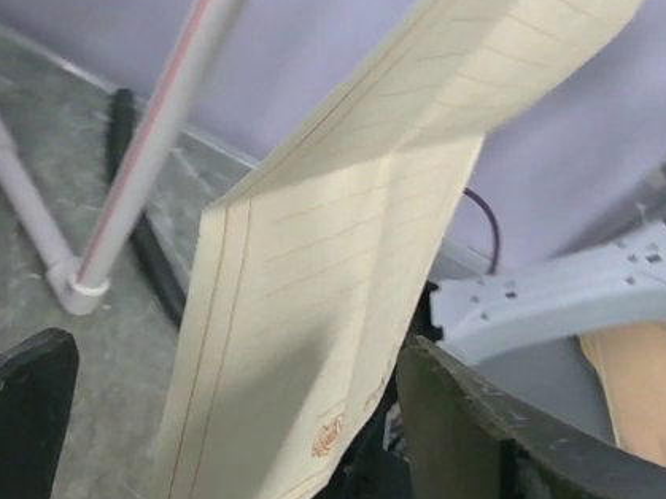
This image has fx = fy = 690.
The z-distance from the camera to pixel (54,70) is 72.9 centimeters.
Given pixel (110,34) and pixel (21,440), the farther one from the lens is pixel (110,34).
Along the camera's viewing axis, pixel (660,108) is 74.8 centimeters out.
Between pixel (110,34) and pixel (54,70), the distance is 8.0 centimeters.
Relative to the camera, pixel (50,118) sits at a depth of 69.0 centimeters.
